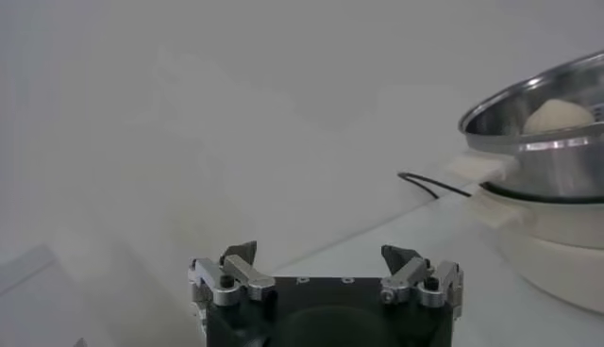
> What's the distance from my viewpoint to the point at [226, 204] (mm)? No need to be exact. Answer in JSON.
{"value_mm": 632}
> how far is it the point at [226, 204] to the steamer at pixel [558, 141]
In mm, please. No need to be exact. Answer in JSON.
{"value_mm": 531}
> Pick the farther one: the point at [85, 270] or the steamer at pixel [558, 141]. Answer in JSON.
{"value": "point at [85, 270]"}
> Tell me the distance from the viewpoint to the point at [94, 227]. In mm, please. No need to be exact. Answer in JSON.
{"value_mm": 606}
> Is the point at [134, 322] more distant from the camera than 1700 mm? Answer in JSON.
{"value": false}
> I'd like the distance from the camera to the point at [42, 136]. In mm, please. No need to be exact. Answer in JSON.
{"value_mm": 557}
